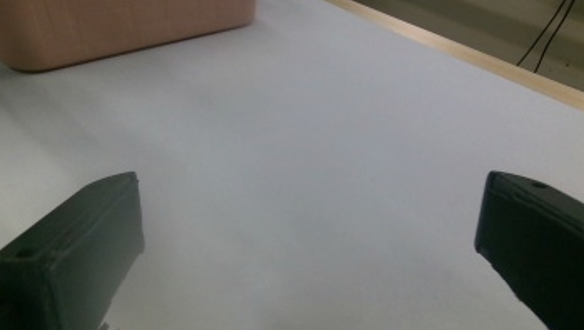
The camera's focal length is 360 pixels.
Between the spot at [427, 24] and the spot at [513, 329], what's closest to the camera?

Of the spot at [427, 24] and the spot at [513, 329], the one in front from the camera's view is the spot at [513, 329].

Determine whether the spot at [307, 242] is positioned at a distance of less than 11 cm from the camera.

no

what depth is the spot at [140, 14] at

In this image, the depth of the spot at [140, 14] is roughly 30.1 cm.

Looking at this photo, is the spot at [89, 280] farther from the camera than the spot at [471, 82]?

no

